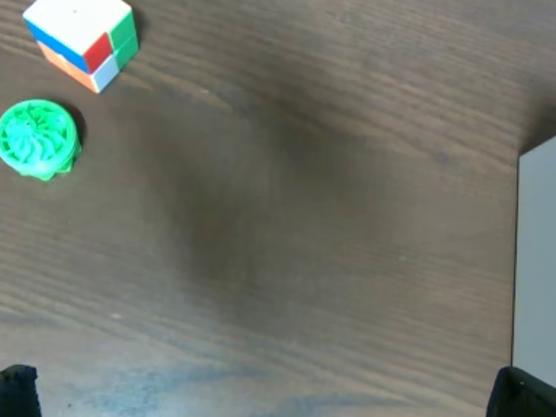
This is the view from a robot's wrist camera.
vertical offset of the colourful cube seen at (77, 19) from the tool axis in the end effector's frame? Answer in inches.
up by 2.3 in
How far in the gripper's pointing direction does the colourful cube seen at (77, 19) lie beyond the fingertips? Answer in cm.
26.3 cm
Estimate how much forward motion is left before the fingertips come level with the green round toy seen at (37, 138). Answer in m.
0.235 m
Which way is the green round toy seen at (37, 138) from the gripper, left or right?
left
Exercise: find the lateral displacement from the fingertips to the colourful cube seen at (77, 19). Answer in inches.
left by 4.6 in
